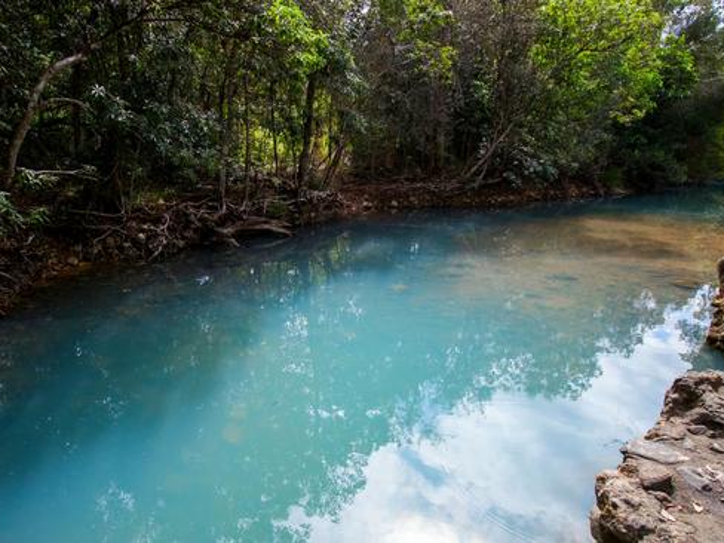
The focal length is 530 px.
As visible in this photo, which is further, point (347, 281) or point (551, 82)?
point (551, 82)

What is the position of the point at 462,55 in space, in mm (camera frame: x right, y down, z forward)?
(2757, -6022, 15115)

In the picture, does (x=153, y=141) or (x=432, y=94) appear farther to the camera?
(x=432, y=94)

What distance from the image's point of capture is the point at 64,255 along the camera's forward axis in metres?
8.63

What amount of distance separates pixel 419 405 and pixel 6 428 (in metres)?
3.77

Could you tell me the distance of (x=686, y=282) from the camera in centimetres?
925

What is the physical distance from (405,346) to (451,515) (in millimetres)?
2902

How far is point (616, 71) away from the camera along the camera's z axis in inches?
637

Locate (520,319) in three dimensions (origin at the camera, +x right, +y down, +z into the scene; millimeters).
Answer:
(2136, 659, 7463)

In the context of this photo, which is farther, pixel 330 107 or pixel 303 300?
pixel 330 107

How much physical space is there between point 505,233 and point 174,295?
8.40 m

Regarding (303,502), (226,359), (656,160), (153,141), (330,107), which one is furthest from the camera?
(656,160)

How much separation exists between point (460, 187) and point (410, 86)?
3694 millimetres

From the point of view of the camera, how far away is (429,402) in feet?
17.6

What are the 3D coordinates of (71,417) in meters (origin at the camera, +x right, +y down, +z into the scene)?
(-2.66, 1.34, 4.65)

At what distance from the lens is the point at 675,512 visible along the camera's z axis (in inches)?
115

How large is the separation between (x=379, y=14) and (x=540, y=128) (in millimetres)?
7042

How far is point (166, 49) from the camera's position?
307 inches

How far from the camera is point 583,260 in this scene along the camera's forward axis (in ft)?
35.0

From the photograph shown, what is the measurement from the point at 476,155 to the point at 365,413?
1333 cm

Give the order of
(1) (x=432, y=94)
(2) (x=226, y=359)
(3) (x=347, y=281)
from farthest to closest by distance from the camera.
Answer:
(1) (x=432, y=94) → (3) (x=347, y=281) → (2) (x=226, y=359)

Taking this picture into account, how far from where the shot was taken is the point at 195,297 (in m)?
7.88

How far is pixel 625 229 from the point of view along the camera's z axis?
14.0 m
